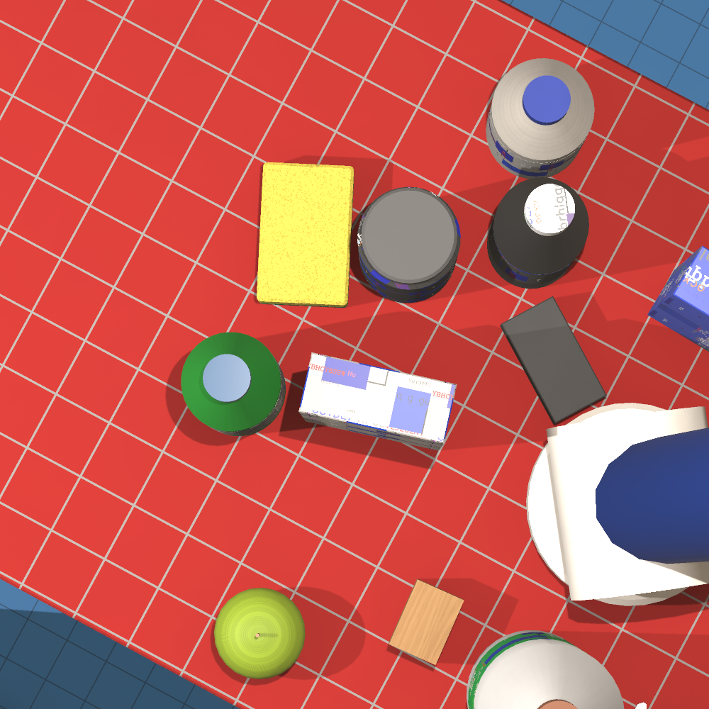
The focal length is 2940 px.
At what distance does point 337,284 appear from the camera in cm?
197.3

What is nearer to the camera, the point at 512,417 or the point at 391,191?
the point at 391,191

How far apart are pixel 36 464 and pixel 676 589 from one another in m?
0.439

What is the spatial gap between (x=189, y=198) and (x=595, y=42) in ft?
3.419

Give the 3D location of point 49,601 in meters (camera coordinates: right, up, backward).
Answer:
(-0.206, -0.167, -1.990)

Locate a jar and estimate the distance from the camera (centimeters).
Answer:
[408,244], 186.1 centimeters

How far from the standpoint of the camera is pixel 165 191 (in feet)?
6.580

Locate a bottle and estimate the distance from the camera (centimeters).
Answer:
[233, 384], 184.2 centimeters

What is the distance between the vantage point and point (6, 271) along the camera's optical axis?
6.573ft

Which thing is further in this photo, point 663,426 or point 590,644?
point 590,644

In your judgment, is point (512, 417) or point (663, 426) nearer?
point (663, 426)

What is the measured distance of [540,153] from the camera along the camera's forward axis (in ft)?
6.213

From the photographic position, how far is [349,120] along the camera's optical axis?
2.007m

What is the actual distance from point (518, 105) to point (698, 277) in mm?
165

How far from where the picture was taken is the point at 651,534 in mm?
1766

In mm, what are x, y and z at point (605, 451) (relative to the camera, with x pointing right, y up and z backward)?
(158, -61, -1850)

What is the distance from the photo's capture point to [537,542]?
1.958 metres

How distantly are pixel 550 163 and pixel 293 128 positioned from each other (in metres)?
0.194

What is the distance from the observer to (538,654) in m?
1.744
